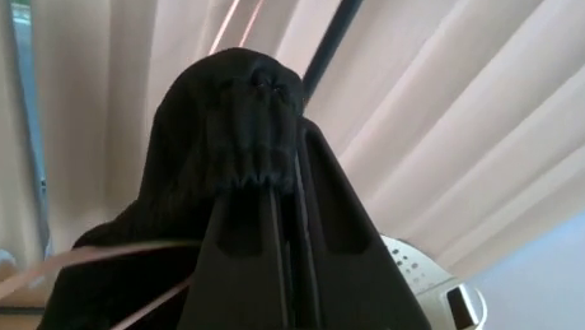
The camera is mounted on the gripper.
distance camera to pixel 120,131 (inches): 30.3
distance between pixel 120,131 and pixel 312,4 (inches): 17.5
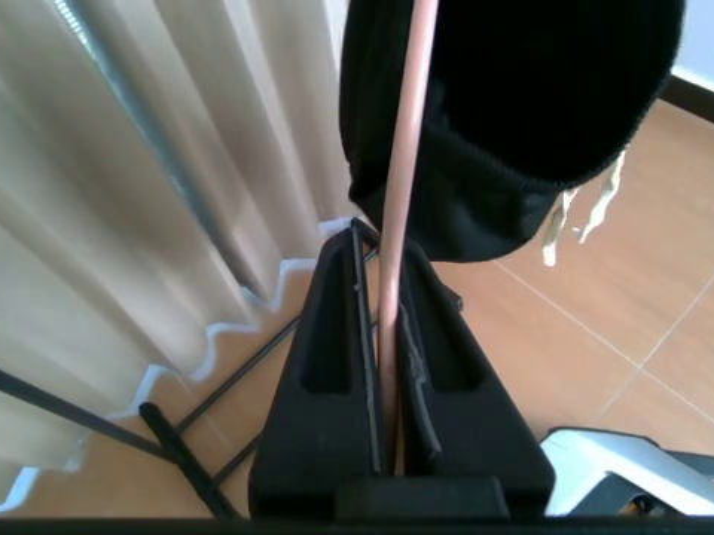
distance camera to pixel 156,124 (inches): 31.3
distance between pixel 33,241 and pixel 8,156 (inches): 6.3
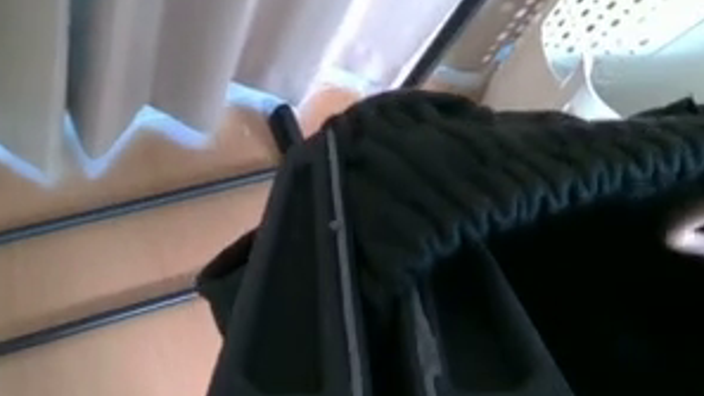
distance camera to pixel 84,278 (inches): 45.7
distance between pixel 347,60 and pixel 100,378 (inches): 27.8
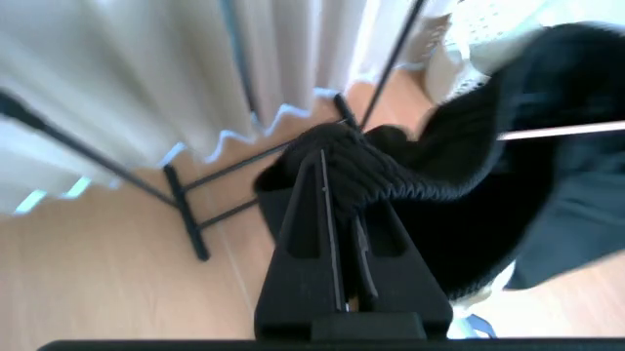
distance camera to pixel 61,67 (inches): 28.2
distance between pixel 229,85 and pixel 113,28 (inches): 14.2
